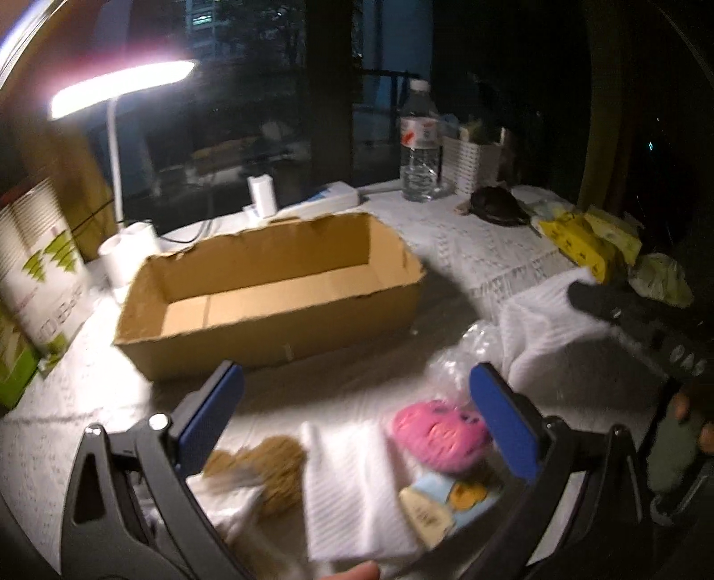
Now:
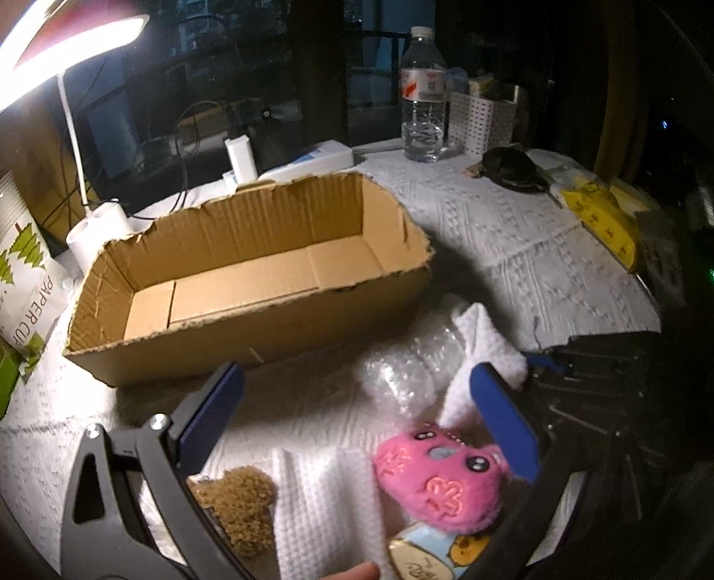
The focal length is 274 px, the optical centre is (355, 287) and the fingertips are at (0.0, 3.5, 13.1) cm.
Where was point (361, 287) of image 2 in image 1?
[374, 295]
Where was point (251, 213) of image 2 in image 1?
[279, 243]
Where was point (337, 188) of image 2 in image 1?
[350, 225]
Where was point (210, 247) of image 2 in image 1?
[241, 269]
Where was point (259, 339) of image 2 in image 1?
[287, 339]
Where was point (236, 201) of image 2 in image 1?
[267, 232]
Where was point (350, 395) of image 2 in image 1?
[363, 384]
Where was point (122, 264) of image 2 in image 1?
[161, 277]
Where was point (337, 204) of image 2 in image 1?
[349, 238]
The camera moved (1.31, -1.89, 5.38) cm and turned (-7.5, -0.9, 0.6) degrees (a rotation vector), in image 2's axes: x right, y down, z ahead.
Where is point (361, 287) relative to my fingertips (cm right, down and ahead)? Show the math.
Match in image 1: (374, 295)
Lens distortion: small
Without the rotation = (374, 295) rotated by (7.5, 0.9, -0.6) degrees = (378, 259)
Shift in y = 259 - 287 = -28 px
Pixels from centre = 259 - 287 = -28 px
Depth = (focal length * move down - pixels from centre * move ahead) / shift = (274 * (-1.89) - (-28) * 5.38) / (-28) = (-517.86 - (-150.64)) / (-28) = -367.22 / (-28) = 13.1 cm
Right of the camera = (x - centre x) * depth / focal length = (361 - 355) * 13.1 / 274 = 0.3 cm
Down from the camera = (y - centre y) * depth / focal length = (287 - 287) * 13.1 / 274 = 0.0 cm
Offset = (right, down, depth) - fingertips = (0.3, 0.0, 13.1) - (0.0, 3.5, 13.1) = (0.3, -3.5, 0.0) cm
Would closing now pinch that exact spot? no
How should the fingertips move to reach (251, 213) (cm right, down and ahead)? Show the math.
Match in image 1: (279, 243)
Lens distortion: too large to triangulate
Estimated depth ≈ 21.5 cm
Right of the camera ≈ -8.9 cm
Down from the camera ≈ -6.3 cm
Offset = (right, down, depth) - fingertips = (-8.9, -6.3, 21.5) - (0.0, 3.5, 13.1) = (-8.9, -9.8, 8.4) cm
Would closing now pinch that exact spot? no
